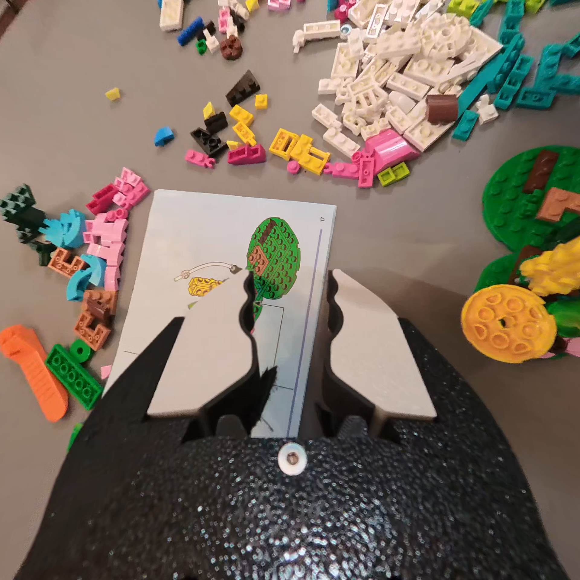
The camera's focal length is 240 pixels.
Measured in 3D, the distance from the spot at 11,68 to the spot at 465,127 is 0.365m.
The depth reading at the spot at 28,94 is 0.205m.
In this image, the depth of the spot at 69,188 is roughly 0.186m.
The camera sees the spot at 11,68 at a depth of 0.213m.
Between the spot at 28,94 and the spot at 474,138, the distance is 0.343m.
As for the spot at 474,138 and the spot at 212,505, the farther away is the spot at 474,138.
